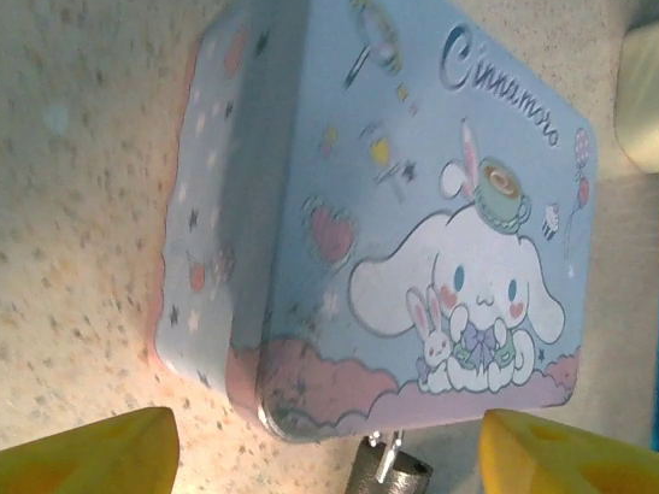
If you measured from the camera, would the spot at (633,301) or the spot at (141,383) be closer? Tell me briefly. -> The spot at (141,383).
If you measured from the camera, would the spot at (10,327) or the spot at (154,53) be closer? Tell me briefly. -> The spot at (10,327).
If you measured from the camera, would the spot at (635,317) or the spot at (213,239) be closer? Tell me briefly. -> The spot at (213,239).
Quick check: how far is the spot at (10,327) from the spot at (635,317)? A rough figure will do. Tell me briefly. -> I get 555 millimetres.
